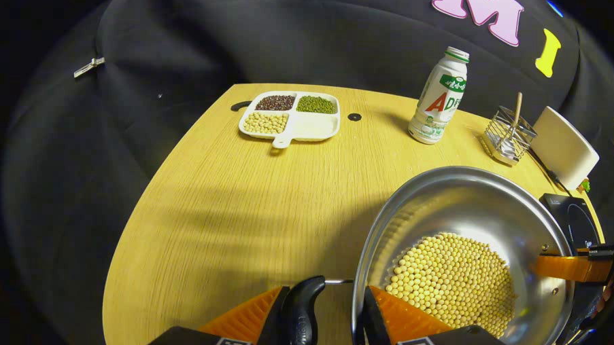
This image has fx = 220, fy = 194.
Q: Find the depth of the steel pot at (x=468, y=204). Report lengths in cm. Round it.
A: The steel pot at (x=468, y=204) sits about 19 centimetres away.
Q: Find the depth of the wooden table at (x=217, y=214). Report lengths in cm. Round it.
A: The wooden table at (x=217, y=214) sits about 22 centimetres away.
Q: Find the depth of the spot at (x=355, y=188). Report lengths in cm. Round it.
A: The spot at (x=355, y=188) sits about 26 centimetres away.
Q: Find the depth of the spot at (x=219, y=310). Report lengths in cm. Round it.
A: The spot at (x=219, y=310) sits about 14 centimetres away.
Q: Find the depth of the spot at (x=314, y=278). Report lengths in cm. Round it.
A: The spot at (x=314, y=278) sits about 12 centimetres away.
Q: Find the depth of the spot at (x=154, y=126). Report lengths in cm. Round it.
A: The spot at (x=154, y=126) sits about 50 centimetres away.
